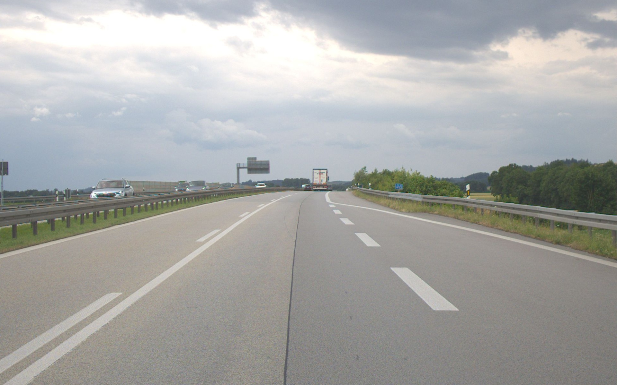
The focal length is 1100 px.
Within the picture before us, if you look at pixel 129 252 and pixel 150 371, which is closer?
pixel 150 371

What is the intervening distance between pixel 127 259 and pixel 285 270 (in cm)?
342

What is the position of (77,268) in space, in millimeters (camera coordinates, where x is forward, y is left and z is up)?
(18107, 3758, -1302)

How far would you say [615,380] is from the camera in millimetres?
8294

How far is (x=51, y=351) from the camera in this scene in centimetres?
953

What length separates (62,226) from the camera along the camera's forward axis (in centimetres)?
2963

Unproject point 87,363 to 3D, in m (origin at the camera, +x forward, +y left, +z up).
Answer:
(8.94, 1.78, -1.41)

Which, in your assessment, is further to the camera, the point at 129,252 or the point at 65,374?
the point at 129,252

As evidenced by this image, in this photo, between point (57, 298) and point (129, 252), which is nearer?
point (57, 298)

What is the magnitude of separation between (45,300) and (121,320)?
2.07 meters

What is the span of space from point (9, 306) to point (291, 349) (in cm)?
447

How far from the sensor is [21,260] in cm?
1915

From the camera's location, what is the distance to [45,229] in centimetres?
2769

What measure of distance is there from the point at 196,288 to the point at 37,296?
216 centimetres

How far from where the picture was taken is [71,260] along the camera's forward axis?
63.9ft

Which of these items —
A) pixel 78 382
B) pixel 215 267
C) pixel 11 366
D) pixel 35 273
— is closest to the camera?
pixel 78 382

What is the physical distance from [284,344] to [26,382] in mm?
2737

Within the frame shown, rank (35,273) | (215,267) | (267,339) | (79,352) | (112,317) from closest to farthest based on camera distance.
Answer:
(79,352), (267,339), (112,317), (35,273), (215,267)

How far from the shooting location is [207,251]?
874 inches

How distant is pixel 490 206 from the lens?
39.4 m

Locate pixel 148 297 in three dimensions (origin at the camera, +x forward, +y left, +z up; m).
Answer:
(13.67, 1.96, -1.35)

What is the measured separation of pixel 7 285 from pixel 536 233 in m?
17.4

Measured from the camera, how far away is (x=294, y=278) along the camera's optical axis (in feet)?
54.1
